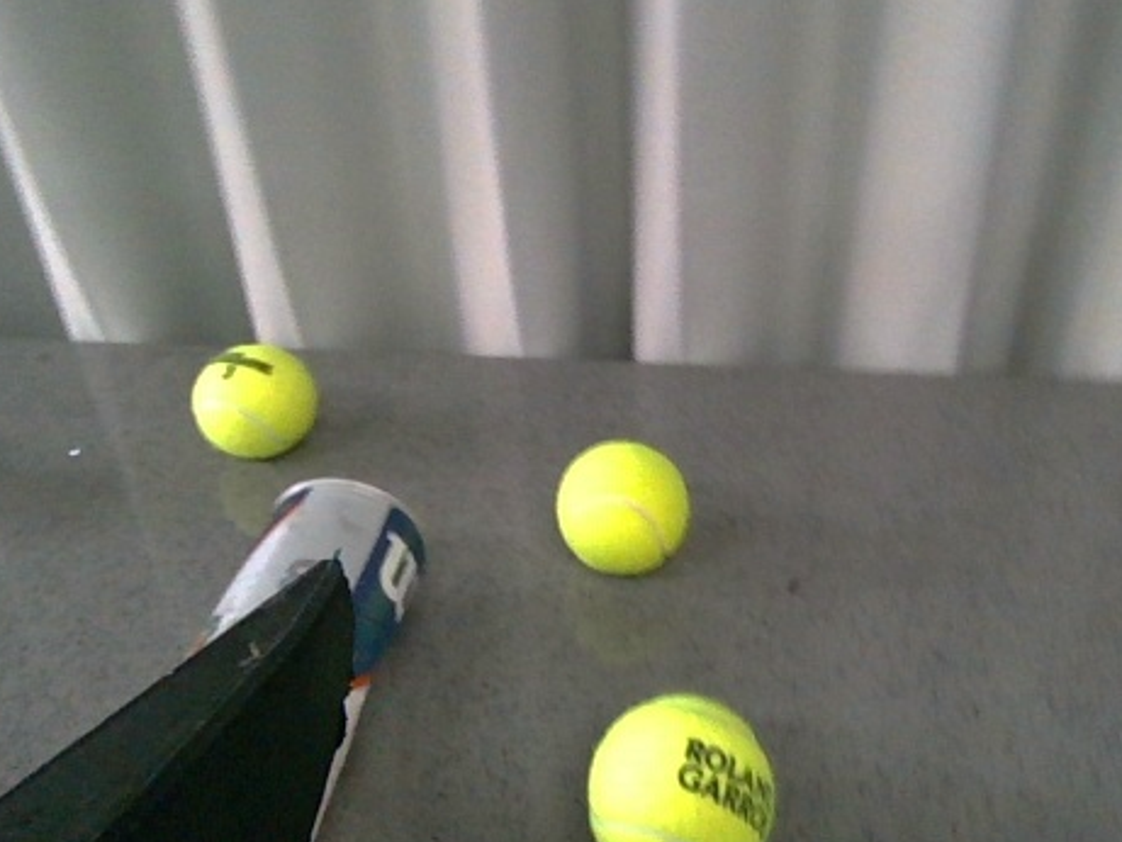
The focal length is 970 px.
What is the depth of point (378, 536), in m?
0.434
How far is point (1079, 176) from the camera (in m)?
0.658
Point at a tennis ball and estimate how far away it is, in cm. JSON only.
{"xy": [682, 796], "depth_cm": 32.4}
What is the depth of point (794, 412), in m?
0.649
